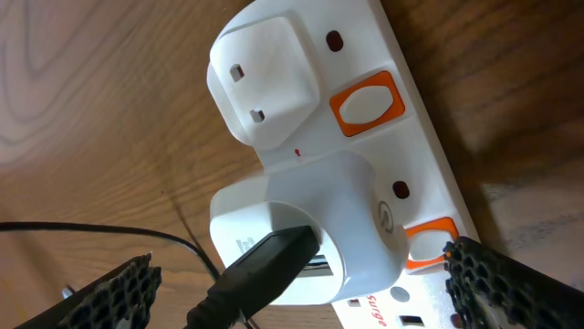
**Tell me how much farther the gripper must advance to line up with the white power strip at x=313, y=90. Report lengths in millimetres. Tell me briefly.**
32 millimetres more.

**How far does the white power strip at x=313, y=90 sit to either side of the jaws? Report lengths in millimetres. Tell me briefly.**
Looks like 8 millimetres to the right.

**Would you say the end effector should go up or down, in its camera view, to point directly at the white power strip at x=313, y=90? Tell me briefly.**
Move up in the image.

